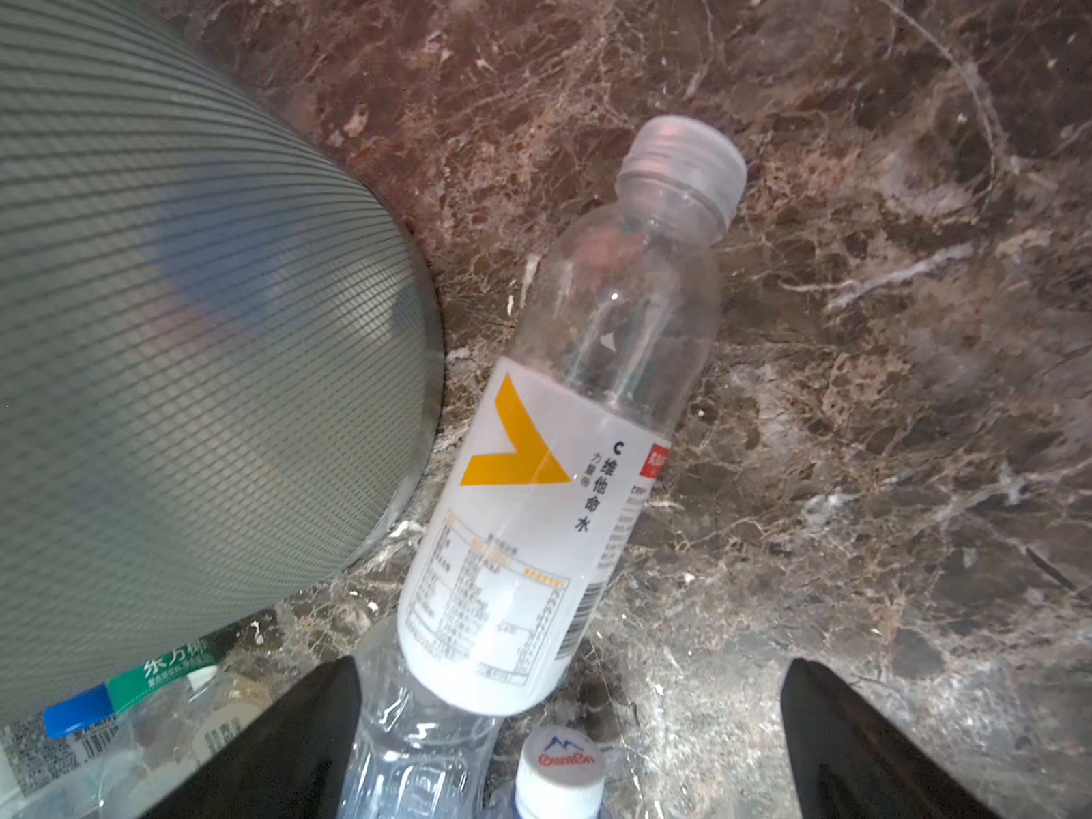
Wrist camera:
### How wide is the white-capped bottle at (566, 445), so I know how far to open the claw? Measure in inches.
2.4 inches

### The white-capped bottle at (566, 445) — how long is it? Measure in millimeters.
184 millimeters

